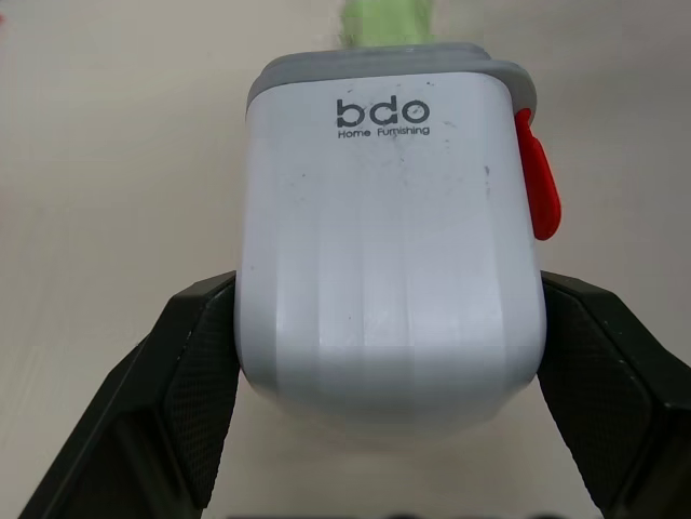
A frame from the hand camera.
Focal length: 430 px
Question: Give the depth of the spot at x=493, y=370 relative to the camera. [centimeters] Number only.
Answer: 7.1

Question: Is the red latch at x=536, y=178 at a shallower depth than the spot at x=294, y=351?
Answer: no

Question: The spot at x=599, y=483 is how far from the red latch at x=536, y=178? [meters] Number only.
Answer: 0.065

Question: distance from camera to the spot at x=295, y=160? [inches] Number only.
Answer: 3.4

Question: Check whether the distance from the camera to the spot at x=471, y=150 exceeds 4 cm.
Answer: yes

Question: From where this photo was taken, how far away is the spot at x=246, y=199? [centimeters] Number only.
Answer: 8.8

